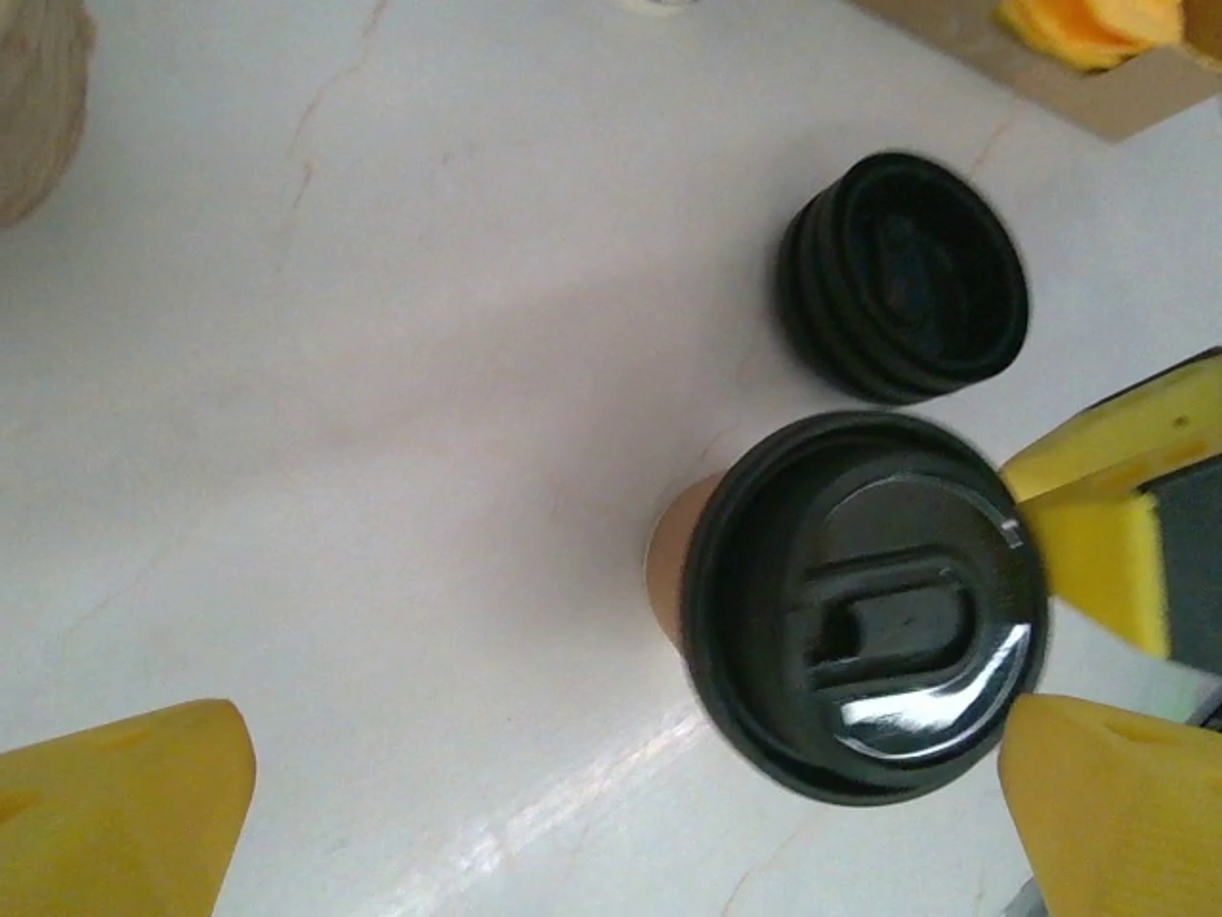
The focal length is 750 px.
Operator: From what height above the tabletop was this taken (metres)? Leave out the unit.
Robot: 0.224
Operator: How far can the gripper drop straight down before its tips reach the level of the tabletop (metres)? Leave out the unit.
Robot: 0.137
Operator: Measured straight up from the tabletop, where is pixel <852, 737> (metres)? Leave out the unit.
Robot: 0.103
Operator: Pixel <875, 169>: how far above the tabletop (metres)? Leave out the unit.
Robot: 0.041
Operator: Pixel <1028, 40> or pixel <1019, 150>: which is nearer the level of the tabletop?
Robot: pixel <1019, 150>
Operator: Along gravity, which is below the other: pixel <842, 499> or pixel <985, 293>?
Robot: pixel <985, 293>
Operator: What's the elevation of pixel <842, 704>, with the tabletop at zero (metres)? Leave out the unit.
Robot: 0.105
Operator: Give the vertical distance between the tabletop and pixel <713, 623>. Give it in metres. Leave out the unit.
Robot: 0.090
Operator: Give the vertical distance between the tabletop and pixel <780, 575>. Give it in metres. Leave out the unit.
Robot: 0.106
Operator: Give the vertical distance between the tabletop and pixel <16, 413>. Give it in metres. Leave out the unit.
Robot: 0.000
